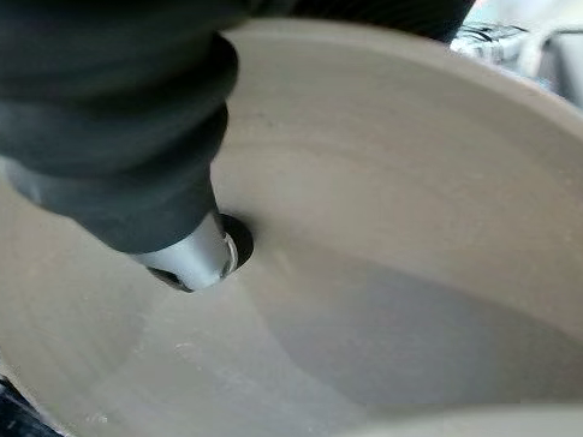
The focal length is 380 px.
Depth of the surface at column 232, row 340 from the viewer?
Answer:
17.4 cm
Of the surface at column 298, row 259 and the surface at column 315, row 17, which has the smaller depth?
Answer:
The surface at column 315, row 17
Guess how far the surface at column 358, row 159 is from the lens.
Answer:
13.0 cm
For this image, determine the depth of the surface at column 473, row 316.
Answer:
15.1 cm
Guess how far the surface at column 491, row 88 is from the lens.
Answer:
7.3 cm
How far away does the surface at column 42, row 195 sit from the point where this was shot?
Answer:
6.9 cm
